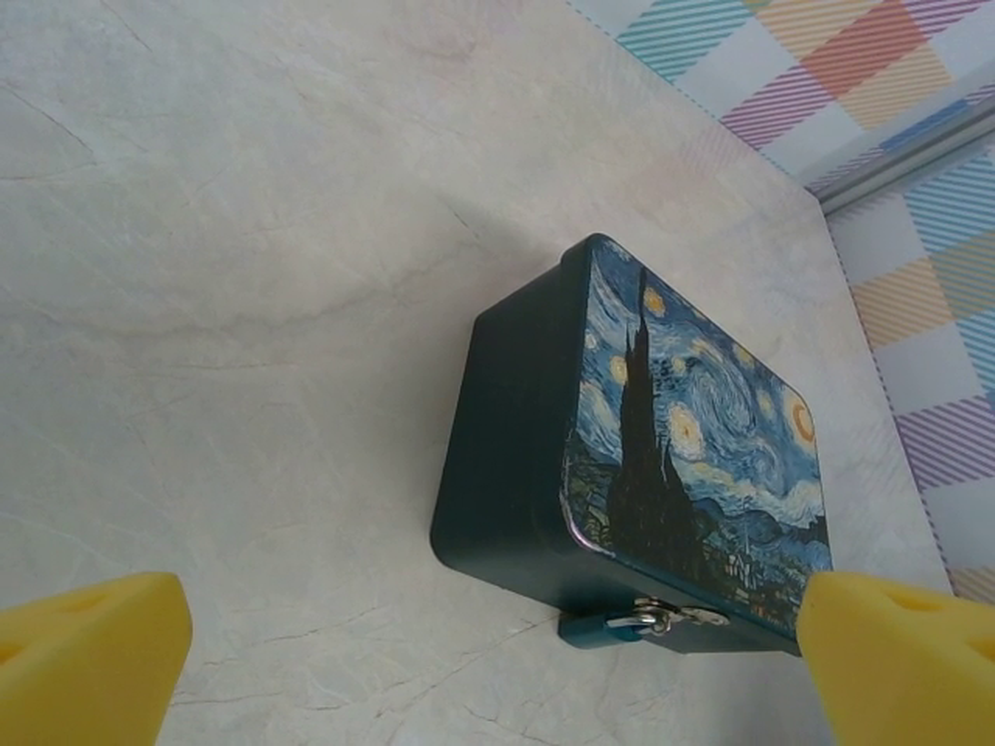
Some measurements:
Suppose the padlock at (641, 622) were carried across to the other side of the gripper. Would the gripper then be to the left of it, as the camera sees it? No
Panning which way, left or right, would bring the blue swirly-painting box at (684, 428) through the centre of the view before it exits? Right
